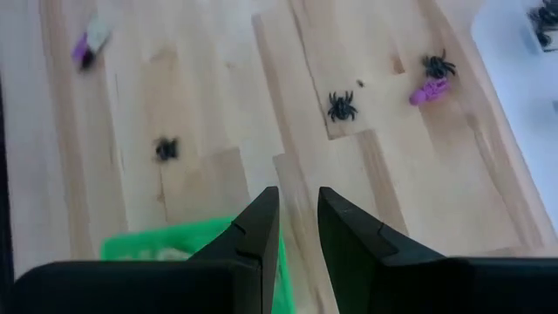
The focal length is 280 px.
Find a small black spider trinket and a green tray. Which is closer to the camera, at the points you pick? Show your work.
Small black spider trinket: pixel (167, 145), depth ≈ 29.4 cm
Green tray: pixel (136, 247), depth ≈ 25.1 cm
Depths: 25.1 < 29.4
Closer: green tray
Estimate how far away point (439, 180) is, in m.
0.247
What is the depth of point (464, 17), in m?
0.264
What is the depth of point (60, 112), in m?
0.323
